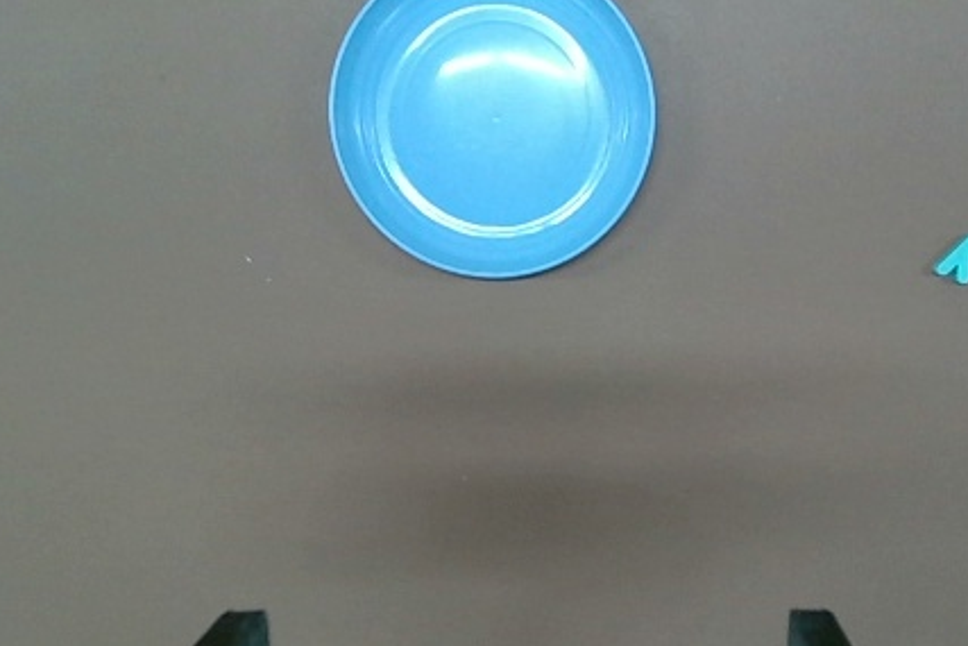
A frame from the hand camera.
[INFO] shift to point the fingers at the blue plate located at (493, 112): 0.049 meters left, then 0.144 meters up
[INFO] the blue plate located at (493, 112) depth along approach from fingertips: 0.397 meters
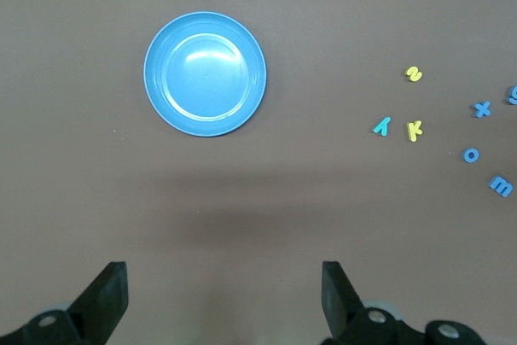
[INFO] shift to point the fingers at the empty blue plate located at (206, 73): 0.058 meters left, then 0.144 meters up
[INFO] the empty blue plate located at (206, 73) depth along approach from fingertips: 0.397 meters
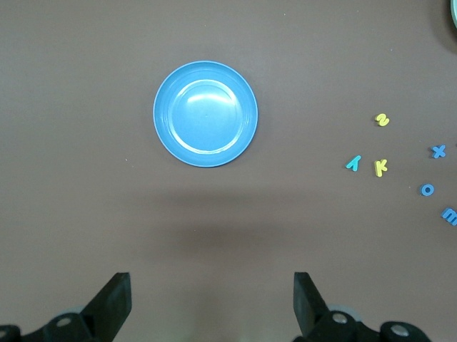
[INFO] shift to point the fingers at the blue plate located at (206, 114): 0.038 meters left, then 0.145 meters up
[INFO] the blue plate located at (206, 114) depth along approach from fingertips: 0.386 meters
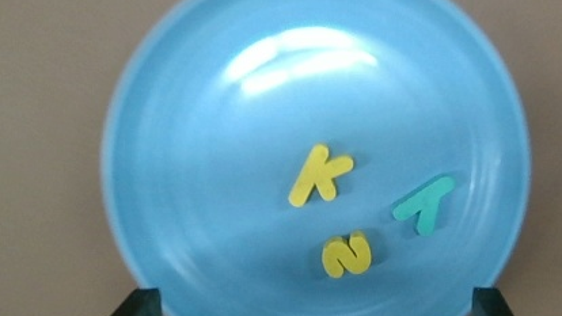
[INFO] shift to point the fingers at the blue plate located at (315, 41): 0.008 meters left, then 0.083 meters up
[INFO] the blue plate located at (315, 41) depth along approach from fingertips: 0.103 meters
